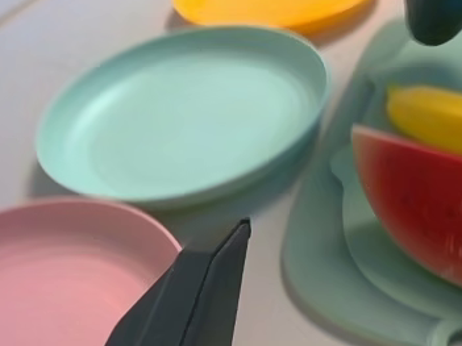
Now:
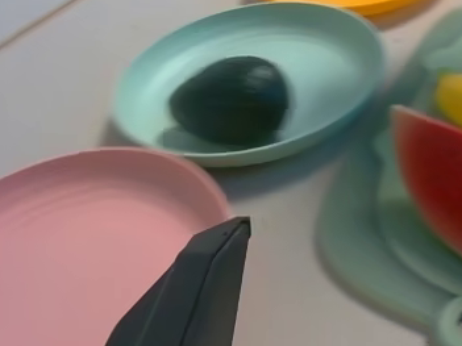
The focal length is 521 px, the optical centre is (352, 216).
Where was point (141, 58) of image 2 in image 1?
[65, 97]
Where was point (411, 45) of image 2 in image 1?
[352, 61]
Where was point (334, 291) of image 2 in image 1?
[312, 330]
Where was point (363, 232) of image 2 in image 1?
[333, 262]
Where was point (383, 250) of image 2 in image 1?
[357, 279]
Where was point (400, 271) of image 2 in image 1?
[379, 300]
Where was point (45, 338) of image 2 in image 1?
out of view
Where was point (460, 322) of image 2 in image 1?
out of view
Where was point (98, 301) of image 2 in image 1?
out of view
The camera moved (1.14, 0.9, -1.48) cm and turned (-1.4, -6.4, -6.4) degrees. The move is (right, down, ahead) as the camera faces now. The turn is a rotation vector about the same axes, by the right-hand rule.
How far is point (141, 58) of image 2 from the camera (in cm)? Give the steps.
In image 1: (65, 97)
Lens distortion: small
Without the rotation = (65, 97) rotated by (1.4, 6.4, 6.4) degrees = (150, 63)
Disparity in x = 150 - 141 = 9 px, too small to triangulate
Estimated depth ≈ 38.6 cm
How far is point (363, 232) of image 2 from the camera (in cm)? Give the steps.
In image 1: (333, 262)
Lens distortion: small
Without the rotation = (333, 262) rotated by (1.4, 6.4, 6.4) degrees = (387, 250)
Disparity in x = 387 - 363 = 24 px
Pixels from centre = 387 - 352 = 35 px
Depth = (focal length × move right - pixels from centre × move ahead) / disparity = (521 × 1.14 - 35 × (-1.48)) / 24 = (593.94 - (-51.8)) / 24 = 645.74 / 24 = 26.9 cm
